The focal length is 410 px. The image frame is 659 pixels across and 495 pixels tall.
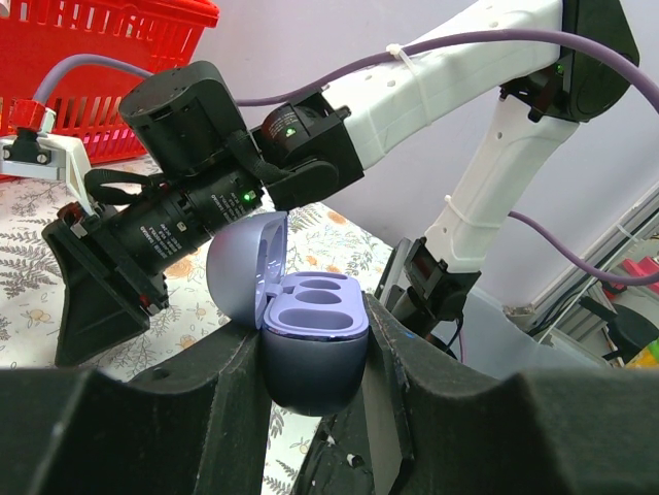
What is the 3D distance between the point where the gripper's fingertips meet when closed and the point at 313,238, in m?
0.528

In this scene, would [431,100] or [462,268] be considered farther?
[462,268]

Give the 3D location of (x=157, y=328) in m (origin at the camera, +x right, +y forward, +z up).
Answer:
(-0.163, 0.399, -0.076)

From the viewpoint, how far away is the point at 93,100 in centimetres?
47.0

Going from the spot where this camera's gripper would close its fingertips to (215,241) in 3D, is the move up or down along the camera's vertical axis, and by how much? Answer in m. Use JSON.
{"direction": "up", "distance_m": 0.020}

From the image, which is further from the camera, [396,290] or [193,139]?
[396,290]

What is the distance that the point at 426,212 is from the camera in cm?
79.7

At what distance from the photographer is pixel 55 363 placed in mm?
310

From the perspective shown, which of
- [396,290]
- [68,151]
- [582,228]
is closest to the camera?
[68,151]

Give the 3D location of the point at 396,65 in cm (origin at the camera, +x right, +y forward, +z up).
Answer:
(5.8, 30.8, 14.2)

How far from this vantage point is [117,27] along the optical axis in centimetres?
42.9

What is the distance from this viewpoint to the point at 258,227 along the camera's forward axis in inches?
3.92

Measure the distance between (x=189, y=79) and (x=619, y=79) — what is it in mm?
344

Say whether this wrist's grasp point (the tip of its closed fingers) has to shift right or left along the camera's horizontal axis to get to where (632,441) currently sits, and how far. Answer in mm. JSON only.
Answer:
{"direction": "right", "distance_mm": 25}

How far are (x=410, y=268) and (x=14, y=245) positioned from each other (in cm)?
44.0

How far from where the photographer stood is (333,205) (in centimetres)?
84.5

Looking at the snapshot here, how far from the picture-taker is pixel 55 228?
262 mm

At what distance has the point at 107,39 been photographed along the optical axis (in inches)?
16.92

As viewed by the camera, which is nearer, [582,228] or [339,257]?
[339,257]

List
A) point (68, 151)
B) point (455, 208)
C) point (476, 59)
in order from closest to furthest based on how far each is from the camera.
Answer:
point (68, 151) → point (476, 59) → point (455, 208)

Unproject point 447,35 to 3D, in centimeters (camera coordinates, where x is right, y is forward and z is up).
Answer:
(9.6, 30.3, 16.3)

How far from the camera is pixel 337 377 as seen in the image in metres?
0.095

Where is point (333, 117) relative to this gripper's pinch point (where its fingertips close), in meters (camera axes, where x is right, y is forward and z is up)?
(0.010, 0.145, 0.116)

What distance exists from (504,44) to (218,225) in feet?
0.839

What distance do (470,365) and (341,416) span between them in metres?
0.270

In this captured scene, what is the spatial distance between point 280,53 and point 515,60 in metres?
0.535

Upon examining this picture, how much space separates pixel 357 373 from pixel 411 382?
0.032m
